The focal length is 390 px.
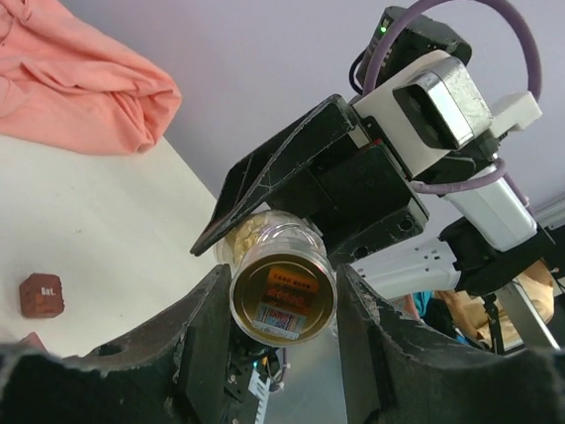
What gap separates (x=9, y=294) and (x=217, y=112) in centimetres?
50.0

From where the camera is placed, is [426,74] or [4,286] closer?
[426,74]

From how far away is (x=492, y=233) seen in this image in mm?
454

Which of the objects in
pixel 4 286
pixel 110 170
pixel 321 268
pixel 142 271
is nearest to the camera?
pixel 321 268

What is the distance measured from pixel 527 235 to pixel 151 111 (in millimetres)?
572

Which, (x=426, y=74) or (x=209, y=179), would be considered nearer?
(x=426, y=74)

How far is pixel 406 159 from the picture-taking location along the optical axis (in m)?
0.241

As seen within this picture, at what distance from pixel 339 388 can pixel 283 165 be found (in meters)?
0.185

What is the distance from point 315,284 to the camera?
11.5 cm

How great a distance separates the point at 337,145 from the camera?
24.4 cm

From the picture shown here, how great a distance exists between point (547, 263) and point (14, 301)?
659mm

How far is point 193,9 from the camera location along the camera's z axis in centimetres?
68.2

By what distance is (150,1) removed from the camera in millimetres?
685

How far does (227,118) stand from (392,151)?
0.562 meters

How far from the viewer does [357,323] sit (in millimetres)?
87

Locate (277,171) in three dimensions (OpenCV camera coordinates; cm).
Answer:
(-0.3, -2.3, 22.8)

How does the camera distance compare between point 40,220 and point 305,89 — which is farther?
point 305,89

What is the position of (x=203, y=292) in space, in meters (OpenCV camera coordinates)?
(-0.023, 0.024, 0.113)

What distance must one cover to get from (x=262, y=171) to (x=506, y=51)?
63.2 centimetres

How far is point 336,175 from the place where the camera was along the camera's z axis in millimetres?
249

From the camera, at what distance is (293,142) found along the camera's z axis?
0.225m

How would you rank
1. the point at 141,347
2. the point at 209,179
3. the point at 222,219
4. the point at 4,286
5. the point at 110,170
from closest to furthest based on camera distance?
the point at 141,347
the point at 222,219
the point at 4,286
the point at 110,170
the point at 209,179

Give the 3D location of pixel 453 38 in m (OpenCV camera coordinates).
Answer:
(0.115, -0.117, 0.258)
